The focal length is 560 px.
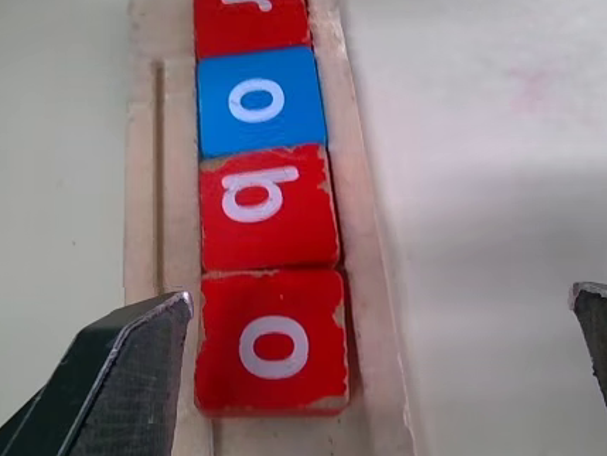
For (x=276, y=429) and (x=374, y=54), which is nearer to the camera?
(x=276, y=429)

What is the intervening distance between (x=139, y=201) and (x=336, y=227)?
1.91 inches

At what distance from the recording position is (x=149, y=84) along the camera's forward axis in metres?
0.154

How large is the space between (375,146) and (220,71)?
0.148 ft

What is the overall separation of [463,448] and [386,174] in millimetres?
65

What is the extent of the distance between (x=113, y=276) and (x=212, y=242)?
2.7cm

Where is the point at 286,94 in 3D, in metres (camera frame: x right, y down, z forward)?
(-0.004, -0.034, 0.144)

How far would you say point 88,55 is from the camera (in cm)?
16.3

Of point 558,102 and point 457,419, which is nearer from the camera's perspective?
point 457,419

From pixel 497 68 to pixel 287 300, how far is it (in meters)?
0.087

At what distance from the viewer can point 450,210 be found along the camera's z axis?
13.2 centimetres

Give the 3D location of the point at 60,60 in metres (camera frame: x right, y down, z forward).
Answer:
(-0.069, -0.047, 0.163)

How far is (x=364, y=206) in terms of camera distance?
0.433 ft

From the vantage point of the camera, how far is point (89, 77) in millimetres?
159

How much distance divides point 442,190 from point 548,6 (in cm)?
6.7

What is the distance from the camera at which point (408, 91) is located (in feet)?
0.488

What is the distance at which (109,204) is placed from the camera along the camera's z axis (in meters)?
0.142

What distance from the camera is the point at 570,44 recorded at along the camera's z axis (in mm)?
151

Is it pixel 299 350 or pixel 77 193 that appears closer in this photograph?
pixel 299 350

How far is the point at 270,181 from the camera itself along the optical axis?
13.1 centimetres

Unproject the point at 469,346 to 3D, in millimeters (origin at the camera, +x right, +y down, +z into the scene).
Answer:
(35, 25, 117)
